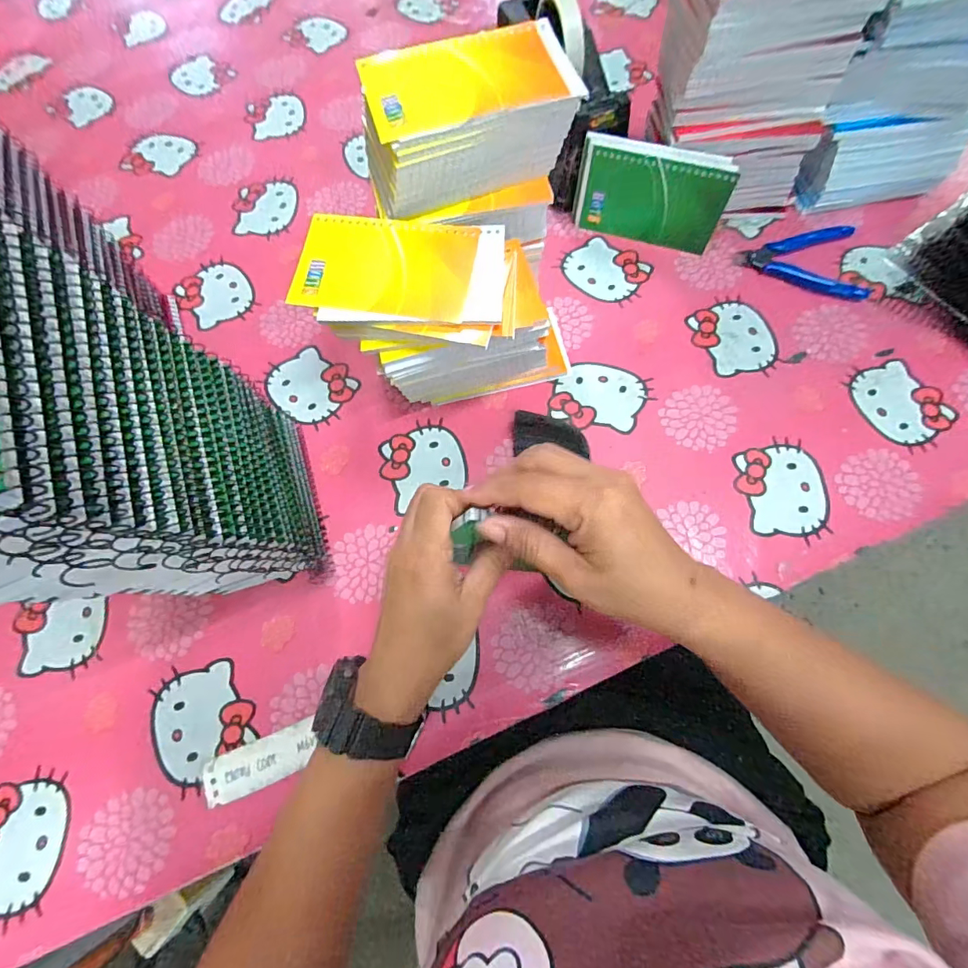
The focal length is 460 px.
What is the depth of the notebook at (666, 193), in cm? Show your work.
Edges: (578, 178), (726, 206)
True size: about 14.7 cm
Size in the image = sqrt((726 - 578)^2 + (206 - 178)^2) = 151 px
Depth = focal length * true size / size in the image = 460 * 14.7 / 151 = 44.8 cm
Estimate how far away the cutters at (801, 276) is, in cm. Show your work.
Edges: (742, 255), (870, 293)
True size: about 13.4 cm
Size in the image = sqrt((870 - 742)^2 + (293 - 255)^2) = 134 px
Depth = focal length * true size / size in the image = 460 * 13.4 / 134 = 46.0 cm
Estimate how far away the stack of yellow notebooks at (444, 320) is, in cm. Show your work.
Edges: (285, 300), (554, 317)
True size: about 22.8 cm
Size in the image = sqrt((554 - 285)^2 + (317 - 300)^2) = 270 px
Depth = focal length * true size / size in the image = 460 * 22.8 / 270 = 38.8 cm
